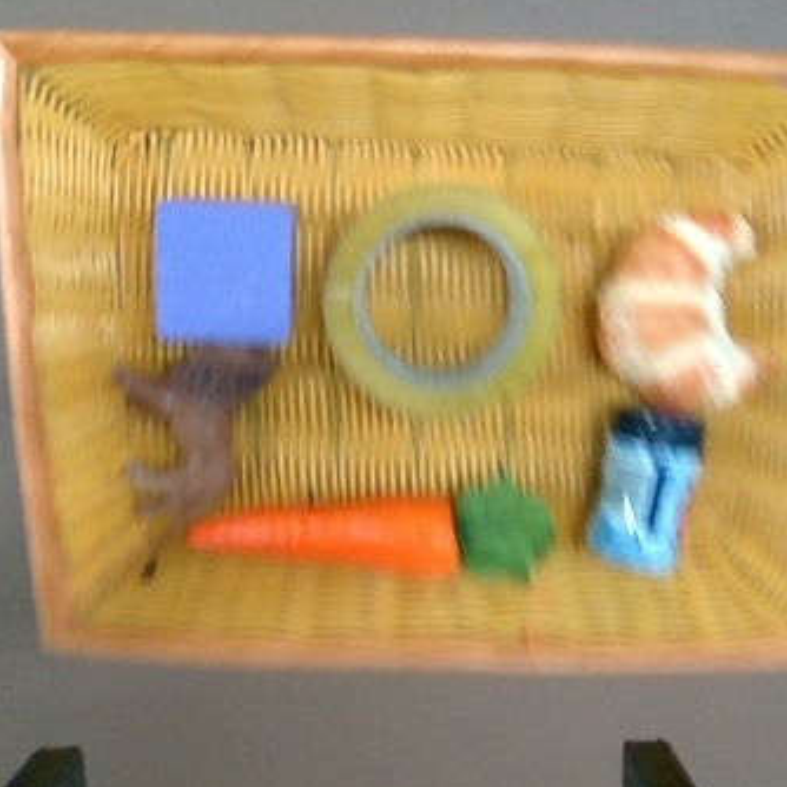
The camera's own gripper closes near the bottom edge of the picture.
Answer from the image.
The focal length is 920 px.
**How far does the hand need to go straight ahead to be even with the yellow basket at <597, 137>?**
~30.1 cm

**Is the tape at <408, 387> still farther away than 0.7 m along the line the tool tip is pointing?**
no

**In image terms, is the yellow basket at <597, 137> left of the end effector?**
no

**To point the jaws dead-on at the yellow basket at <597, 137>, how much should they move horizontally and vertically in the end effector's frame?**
10.1 cm right / 16.7 cm up

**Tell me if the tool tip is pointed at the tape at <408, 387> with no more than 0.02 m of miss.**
no

